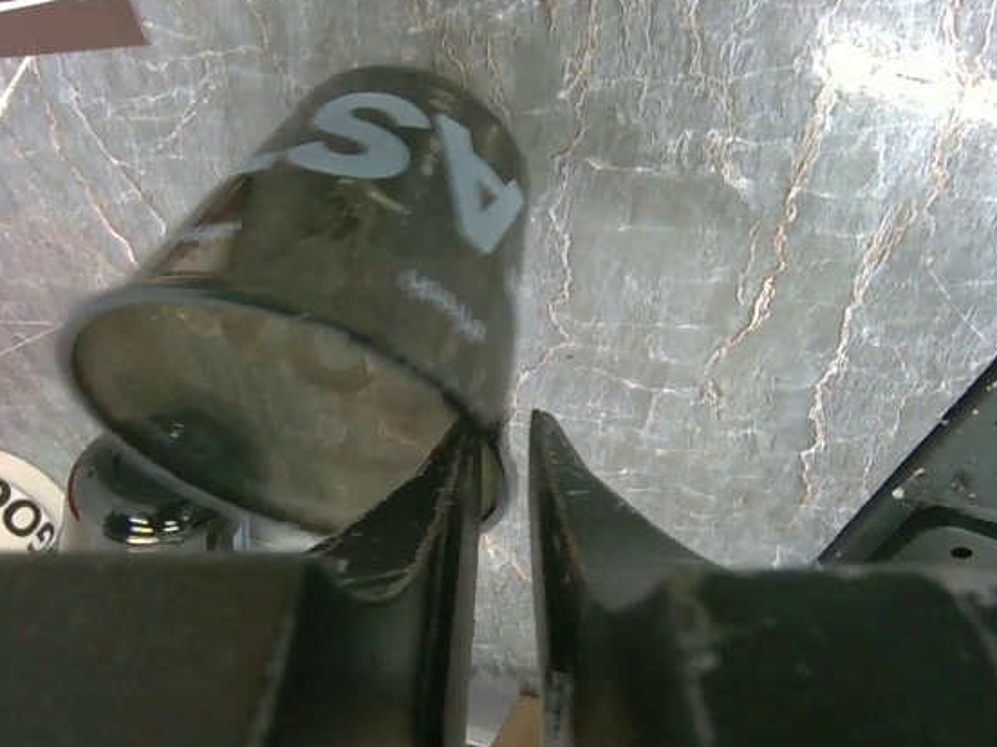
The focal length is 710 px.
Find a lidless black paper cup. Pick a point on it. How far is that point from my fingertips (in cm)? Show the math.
Where the fingertips would meet: pixel (504, 425), depth ≈ 14.9 cm
Lidless black paper cup: pixel (311, 410), depth ≈ 16.9 cm
Forward = object depth - fingertip depth = 16.9 - 14.9 = 2.0 cm
Right of the fingertips ≈ -4.6 cm
Down from the fingertips ≈ -0.1 cm
Total distance = sqrt(forward^2 + right^2 + down^2) = sqrt(2.0^2 + (-4.6)^2 + (-0.1)^2) = 5.0 cm
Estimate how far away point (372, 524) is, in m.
0.087
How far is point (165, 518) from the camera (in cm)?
26.9
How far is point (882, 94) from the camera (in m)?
0.160
